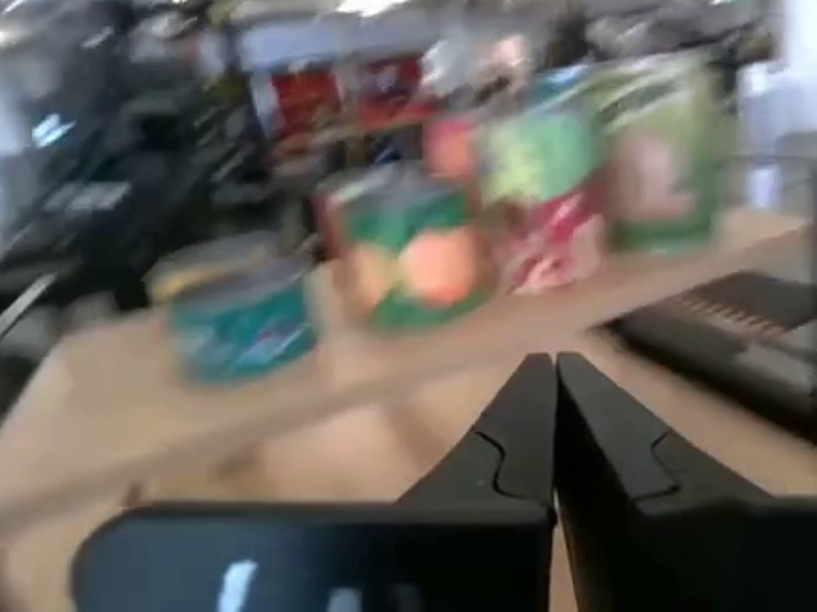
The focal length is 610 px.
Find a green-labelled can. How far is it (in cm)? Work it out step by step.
Pixel: (243, 329)
Endpoints: (177, 347), (307, 303)
Span in pixels = sqrt((307 - 177)^2 + (347 - 303)^2) = 137 px
Real span: about 6.0 cm
Depth = focal length * real span / span in pixels = 610 * 6.0 / 137 = 26.7 cm
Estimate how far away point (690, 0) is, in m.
4.345
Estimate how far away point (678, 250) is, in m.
0.345
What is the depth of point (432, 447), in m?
0.444
